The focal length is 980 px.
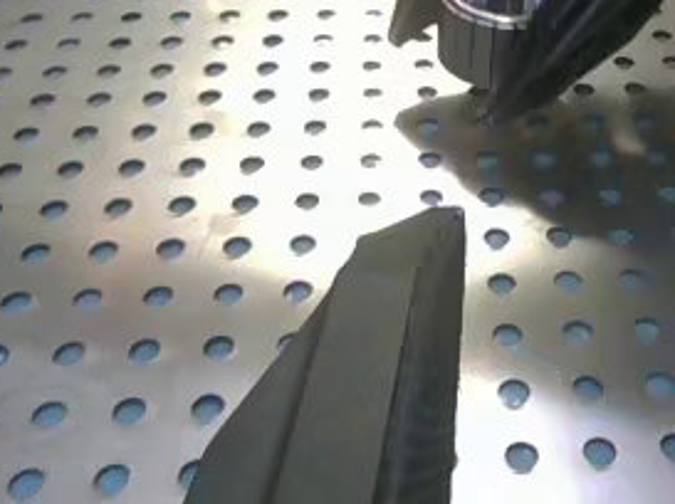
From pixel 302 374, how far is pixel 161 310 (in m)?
0.149

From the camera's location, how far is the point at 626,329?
0.206 metres

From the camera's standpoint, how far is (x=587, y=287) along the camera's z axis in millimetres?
215

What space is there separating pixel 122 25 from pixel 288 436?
26.0cm

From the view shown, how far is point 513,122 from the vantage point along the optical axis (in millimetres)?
262

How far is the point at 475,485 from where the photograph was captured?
0.183 meters

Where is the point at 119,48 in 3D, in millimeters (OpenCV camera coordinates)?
(-65, -62, 305)

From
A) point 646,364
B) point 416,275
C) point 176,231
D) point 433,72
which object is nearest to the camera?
point 416,275

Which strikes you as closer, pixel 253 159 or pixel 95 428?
pixel 95 428

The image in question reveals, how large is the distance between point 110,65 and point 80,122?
0.028 metres

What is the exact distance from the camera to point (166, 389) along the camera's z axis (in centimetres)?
20.7

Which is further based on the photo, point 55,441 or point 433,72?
point 433,72

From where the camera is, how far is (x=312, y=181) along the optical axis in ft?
0.825

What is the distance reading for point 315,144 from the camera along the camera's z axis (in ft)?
0.860

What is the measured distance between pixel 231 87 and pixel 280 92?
0.048ft

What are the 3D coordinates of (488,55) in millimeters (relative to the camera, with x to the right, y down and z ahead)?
(41, -54, 261)

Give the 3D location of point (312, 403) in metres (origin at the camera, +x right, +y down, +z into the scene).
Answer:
(-0.002, 0.011, 0.074)

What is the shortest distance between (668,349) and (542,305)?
2.9 cm

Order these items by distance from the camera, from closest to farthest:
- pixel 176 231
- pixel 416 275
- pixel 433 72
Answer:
pixel 416 275, pixel 176 231, pixel 433 72

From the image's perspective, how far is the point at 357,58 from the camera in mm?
289

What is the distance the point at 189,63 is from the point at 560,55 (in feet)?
0.367

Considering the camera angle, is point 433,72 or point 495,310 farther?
point 433,72

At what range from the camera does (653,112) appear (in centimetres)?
25.8
